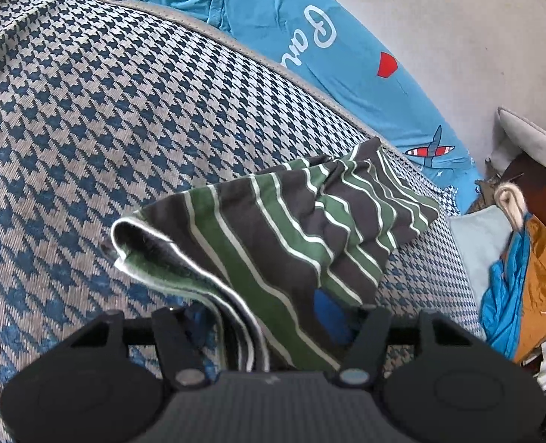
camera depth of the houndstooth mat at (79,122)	6.4 in
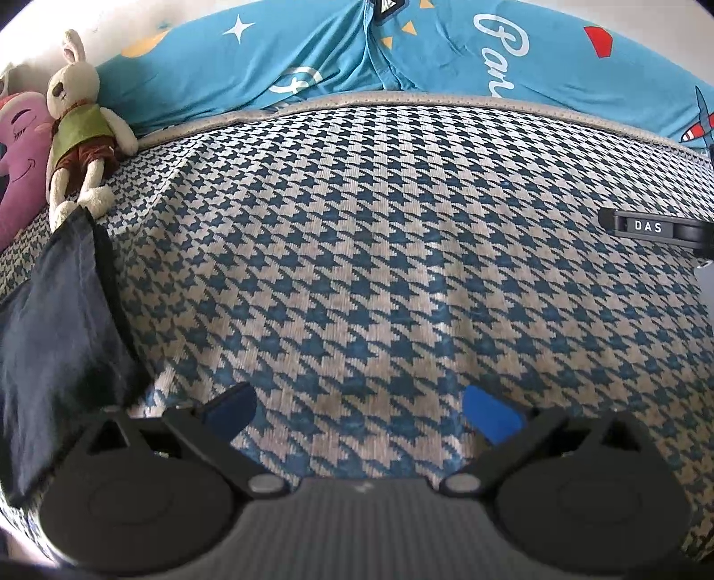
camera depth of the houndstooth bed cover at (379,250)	5.9 in
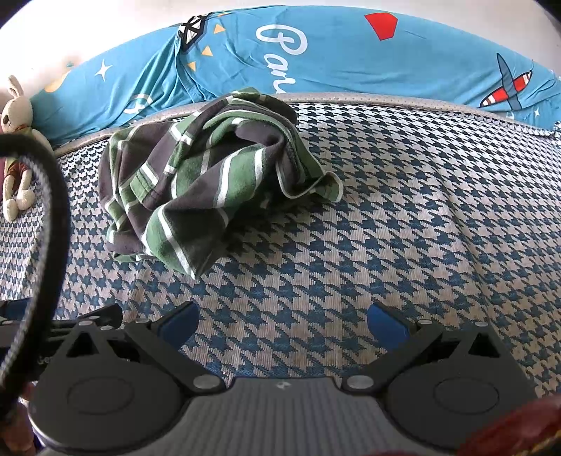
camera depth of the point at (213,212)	8.1 in
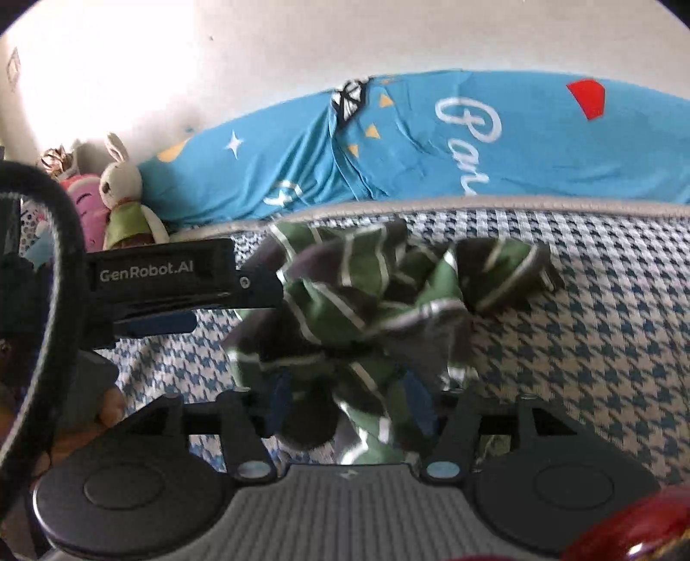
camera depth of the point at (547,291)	9.5 in
